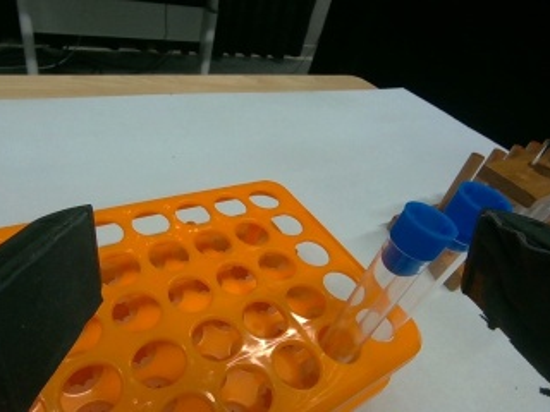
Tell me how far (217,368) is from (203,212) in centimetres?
11.8

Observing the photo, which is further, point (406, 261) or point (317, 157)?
point (317, 157)

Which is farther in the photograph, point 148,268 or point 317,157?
point 317,157

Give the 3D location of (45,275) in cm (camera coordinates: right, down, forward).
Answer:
(-4.1, 1.2, 6.3)

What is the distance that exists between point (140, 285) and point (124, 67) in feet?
6.504

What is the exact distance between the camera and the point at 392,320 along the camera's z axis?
15.3cm

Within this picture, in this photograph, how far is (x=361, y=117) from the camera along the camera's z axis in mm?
481

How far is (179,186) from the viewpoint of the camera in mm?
279

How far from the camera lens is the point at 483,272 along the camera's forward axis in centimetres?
8.2

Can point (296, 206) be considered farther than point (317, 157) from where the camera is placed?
No

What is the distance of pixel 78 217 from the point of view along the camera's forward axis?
0.245 ft

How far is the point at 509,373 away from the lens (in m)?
0.229

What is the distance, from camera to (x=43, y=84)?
1.237 feet

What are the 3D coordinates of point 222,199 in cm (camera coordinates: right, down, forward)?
(-3.0, -0.3, 20.7)

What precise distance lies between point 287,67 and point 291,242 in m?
2.423

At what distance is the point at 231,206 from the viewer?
0.751ft

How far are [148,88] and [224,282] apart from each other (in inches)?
13.65

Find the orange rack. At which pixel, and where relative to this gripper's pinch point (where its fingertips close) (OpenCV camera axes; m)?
(226, 284), offset (-0.023, 0.027, 0.052)
